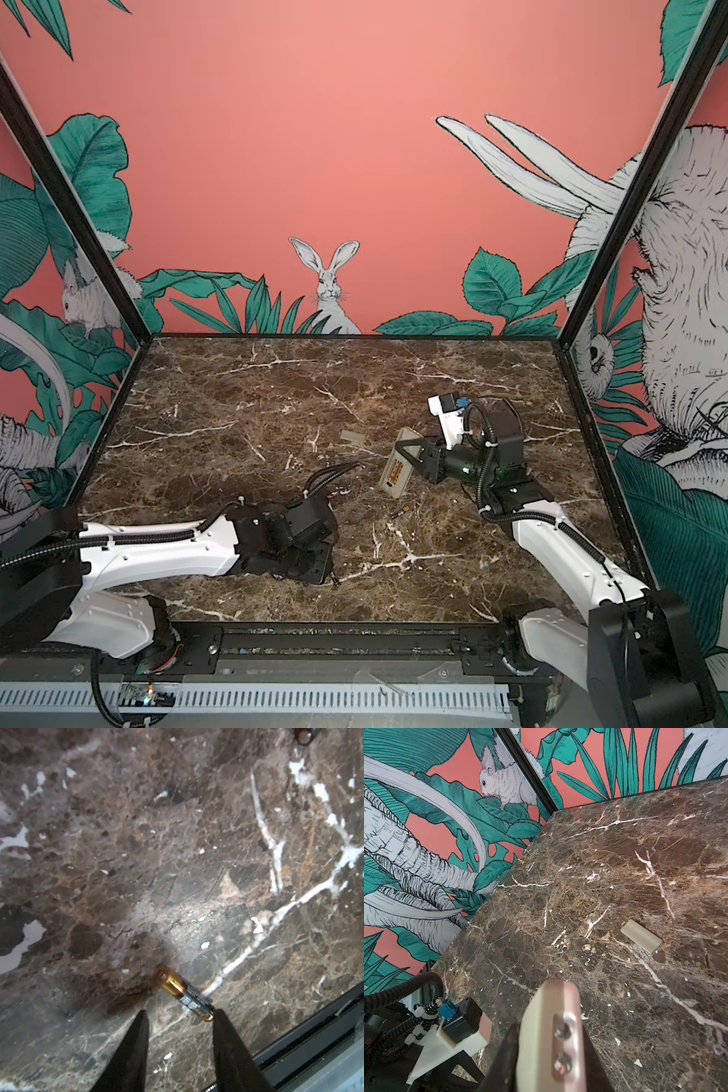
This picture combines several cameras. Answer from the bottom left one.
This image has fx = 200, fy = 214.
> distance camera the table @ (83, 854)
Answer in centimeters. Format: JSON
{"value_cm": 9.5}
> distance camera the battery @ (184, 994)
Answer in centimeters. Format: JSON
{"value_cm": 11.7}
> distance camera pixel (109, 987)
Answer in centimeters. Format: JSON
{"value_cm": 11.2}
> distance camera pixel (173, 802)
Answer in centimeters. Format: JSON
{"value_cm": 10.4}
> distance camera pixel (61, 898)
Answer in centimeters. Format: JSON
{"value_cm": 9.6}
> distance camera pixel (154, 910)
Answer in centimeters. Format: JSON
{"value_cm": 11.2}
